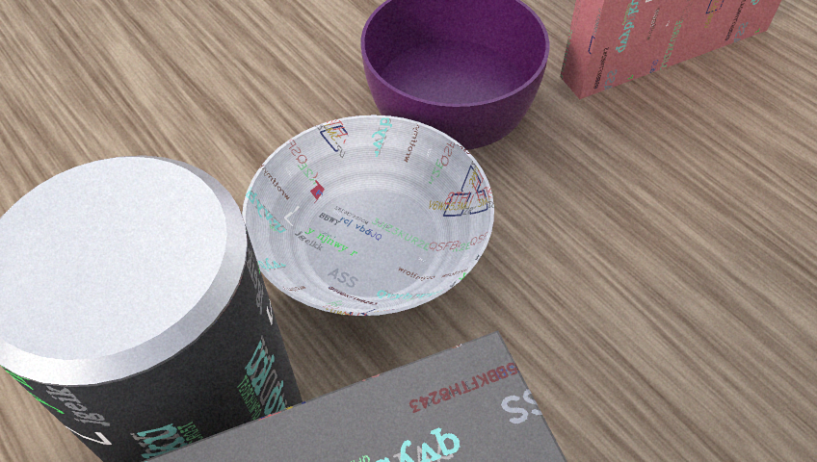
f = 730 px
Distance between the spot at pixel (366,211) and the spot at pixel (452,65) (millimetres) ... 107
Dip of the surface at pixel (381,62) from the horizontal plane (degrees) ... 75
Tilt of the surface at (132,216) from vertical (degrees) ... 90
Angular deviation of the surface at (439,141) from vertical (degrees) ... 31
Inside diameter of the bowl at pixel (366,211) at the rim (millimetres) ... 98
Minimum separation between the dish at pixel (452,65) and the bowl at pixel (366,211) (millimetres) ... 9
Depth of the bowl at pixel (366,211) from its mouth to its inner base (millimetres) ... 25
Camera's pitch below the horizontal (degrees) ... 54
